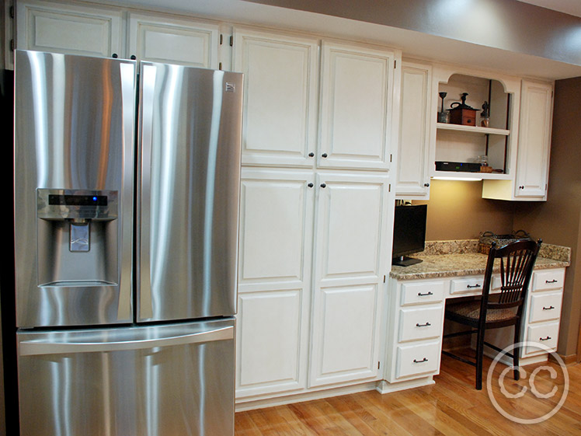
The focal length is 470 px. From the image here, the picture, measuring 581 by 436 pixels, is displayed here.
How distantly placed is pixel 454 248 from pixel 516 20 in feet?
5.44

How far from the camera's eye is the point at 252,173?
248 centimetres

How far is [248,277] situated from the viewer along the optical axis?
8.29 ft

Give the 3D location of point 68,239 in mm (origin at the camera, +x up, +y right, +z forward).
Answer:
(-82, -832, 1753)

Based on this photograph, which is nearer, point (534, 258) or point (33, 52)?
point (33, 52)

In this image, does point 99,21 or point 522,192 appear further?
point 522,192

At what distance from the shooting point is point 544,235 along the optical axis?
146 inches

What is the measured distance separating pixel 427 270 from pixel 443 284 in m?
0.14

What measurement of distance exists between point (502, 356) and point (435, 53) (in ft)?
7.39

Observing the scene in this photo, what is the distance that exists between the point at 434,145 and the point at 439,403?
1.62 m

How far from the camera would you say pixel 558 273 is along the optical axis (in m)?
3.44

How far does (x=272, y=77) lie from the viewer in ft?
8.13

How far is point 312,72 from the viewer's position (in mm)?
2562

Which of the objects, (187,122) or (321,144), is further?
(321,144)

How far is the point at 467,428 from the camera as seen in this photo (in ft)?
8.50

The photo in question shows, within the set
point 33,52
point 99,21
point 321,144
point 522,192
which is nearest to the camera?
point 33,52

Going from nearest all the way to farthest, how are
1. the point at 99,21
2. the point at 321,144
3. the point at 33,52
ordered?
the point at 33,52, the point at 99,21, the point at 321,144

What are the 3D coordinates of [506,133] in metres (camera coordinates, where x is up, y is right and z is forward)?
(0.62, 1.58, 3.42)

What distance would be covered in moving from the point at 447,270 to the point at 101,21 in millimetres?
2418

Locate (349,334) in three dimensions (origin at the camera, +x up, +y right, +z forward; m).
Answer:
(-0.70, 0.35, 2.81)

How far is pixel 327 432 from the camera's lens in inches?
98.4

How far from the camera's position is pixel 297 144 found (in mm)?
2566

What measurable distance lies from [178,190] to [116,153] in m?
0.26
